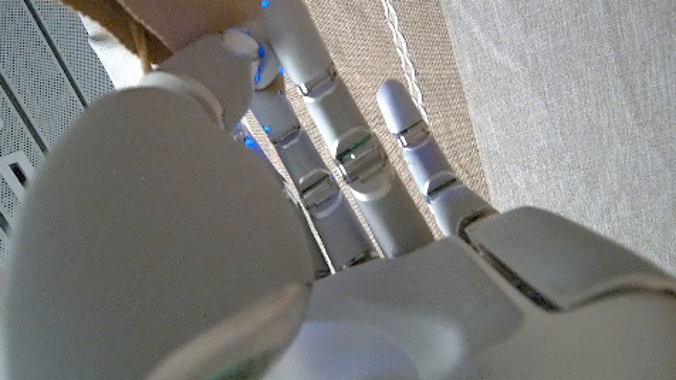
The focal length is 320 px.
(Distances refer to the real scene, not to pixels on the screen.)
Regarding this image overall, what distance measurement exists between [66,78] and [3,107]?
0.716 ft

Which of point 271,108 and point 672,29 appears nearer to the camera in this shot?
point 271,108

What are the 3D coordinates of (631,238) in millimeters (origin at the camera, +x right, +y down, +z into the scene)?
(344, 52, 393)

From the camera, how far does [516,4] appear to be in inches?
13.24

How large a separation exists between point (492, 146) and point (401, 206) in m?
0.341

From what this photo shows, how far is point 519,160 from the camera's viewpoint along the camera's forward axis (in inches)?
15.70

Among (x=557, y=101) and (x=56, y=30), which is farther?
(x=56, y=30)

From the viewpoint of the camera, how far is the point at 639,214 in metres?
0.382

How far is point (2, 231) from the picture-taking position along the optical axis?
92.6 cm

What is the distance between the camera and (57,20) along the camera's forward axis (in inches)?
43.94

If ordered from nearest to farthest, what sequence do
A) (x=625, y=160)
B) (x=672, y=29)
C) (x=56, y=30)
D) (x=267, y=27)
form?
(x=267, y=27) < (x=672, y=29) < (x=625, y=160) < (x=56, y=30)

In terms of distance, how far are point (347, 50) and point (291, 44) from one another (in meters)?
0.332

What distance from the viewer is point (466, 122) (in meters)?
0.400

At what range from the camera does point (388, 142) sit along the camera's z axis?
0.443 m

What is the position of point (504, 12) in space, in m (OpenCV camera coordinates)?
(0.177, -0.175, 0.342)

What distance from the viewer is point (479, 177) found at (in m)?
0.422

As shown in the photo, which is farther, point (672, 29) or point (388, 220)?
point (672, 29)

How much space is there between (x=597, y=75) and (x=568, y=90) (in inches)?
1.00

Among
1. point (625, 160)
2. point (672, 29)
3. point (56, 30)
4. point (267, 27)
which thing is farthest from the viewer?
point (56, 30)

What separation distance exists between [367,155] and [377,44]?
1.074ft

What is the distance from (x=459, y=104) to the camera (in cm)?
39.4

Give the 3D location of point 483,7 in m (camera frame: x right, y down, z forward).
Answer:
(0.157, -0.182, 0.346)

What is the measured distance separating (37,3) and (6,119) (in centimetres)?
43.0
